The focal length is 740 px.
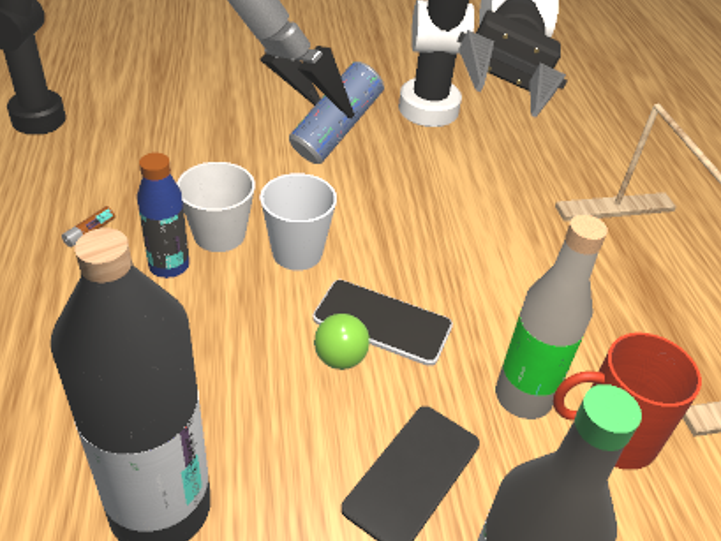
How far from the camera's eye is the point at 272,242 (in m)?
0.85

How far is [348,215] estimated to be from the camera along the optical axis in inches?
37.10

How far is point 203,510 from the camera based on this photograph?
63.3 cm

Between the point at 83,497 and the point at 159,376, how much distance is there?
251 millimetres

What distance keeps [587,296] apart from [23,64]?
2.481ft

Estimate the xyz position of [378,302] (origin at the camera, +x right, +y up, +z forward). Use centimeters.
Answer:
(2.0, -3.5, 83.1)

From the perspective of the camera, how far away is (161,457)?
53.1cm

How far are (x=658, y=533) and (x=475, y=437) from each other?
7.01 inches

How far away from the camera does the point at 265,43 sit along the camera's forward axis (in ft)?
2.80

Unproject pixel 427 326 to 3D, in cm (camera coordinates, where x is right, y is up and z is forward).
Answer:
(7.3, -6.1, 81.1)

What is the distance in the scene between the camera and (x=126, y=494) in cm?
55.5

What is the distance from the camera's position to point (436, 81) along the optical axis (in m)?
1.06

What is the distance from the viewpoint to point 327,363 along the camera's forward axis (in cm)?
75.0

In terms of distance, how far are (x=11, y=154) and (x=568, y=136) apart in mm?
784

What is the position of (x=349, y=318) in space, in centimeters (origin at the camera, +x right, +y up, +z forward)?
(-1.1, -4.8, 75.0)

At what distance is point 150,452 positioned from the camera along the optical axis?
1.706 feet
